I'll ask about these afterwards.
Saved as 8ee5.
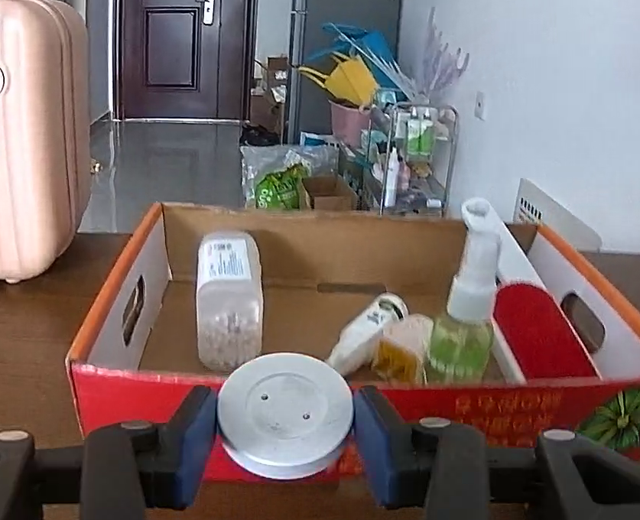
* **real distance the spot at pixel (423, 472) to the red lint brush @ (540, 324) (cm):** 27.6
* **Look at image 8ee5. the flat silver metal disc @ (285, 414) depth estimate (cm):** 14.1
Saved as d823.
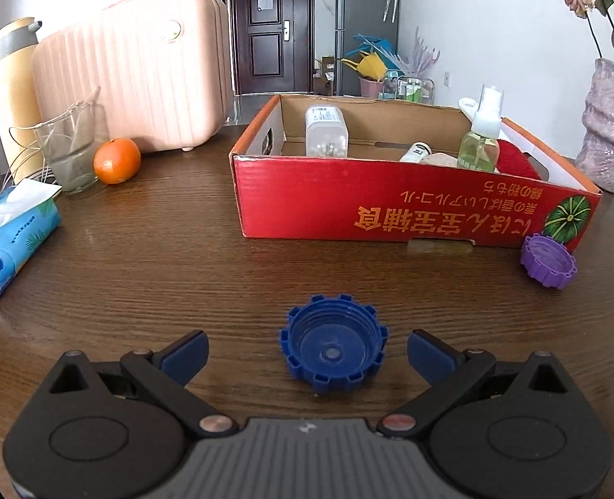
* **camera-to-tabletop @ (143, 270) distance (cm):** 21.4
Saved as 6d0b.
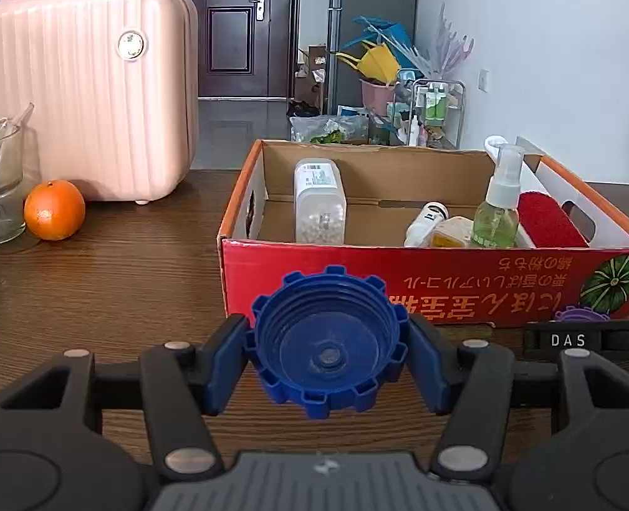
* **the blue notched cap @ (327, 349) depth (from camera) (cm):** 14.6
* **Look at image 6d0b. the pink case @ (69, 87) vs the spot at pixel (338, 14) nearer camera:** pink case @ (69, 87)
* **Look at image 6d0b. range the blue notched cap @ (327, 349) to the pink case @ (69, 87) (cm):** 39.7
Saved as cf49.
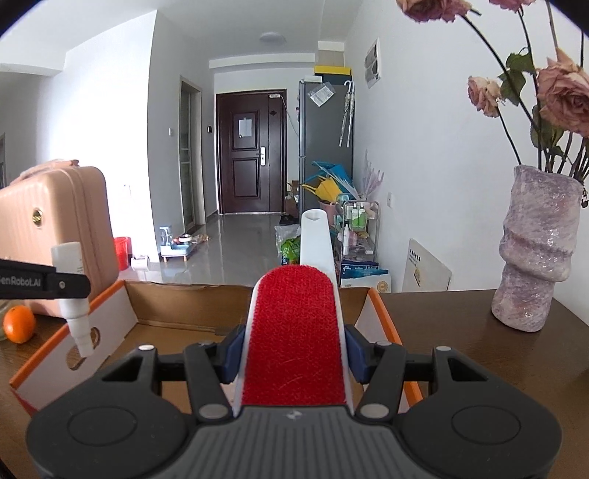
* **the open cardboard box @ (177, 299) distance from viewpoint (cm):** 31.9
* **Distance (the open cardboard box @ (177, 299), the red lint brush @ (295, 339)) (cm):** 25.0
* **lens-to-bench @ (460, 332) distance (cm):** 32.3
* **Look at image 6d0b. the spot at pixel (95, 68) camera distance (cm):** 38.7
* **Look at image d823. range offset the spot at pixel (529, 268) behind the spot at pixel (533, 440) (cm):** 15.5
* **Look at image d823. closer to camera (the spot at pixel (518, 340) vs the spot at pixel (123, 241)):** spot at pixel (518, 340)
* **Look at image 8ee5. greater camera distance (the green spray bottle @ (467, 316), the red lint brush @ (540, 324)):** red lint brush
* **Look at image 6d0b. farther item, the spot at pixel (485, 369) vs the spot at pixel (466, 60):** spot at pixel (466, 60)
